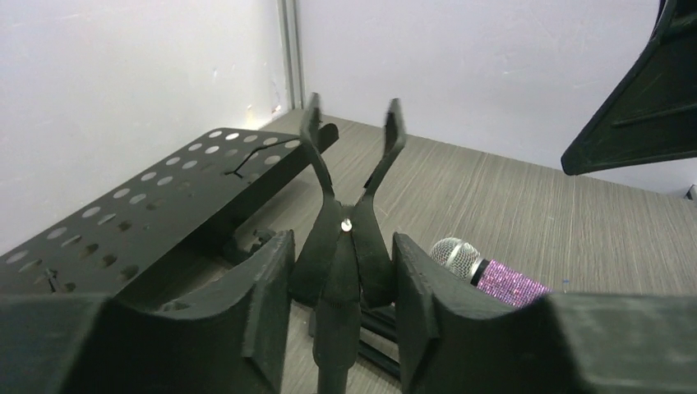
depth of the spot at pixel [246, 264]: 10 centimeters
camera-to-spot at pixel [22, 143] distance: 39 centimeters
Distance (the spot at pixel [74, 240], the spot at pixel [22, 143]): 12 centimeters
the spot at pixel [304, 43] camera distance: 71 centimeters
